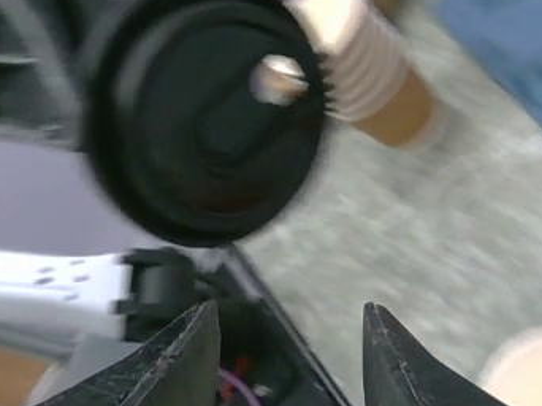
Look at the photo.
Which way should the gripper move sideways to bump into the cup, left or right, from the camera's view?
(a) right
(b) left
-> (a)
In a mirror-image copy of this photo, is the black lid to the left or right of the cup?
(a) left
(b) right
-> (b)
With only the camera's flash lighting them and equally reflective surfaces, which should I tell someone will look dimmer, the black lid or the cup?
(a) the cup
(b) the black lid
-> (a)
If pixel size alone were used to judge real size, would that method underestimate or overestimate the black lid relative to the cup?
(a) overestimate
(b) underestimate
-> (a)
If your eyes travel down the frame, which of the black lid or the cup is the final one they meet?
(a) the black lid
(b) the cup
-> (a)
